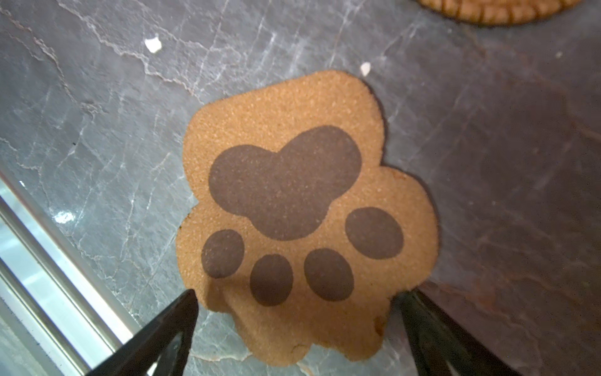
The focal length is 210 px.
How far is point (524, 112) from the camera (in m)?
0.08
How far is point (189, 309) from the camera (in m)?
0.09
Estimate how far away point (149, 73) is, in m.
0.10
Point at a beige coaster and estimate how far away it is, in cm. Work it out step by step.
Position in the image: (307, 235)
Endpoints: (263, 89), (338, 349)
Size in the image = √((338 - 263)² + (349 - 89)²) = 271 px
True size ≈ 11.6 cm
Distance from the camera = focal length · true size / size in the image = 210 · 11.6 / 271 = 9.0 cm
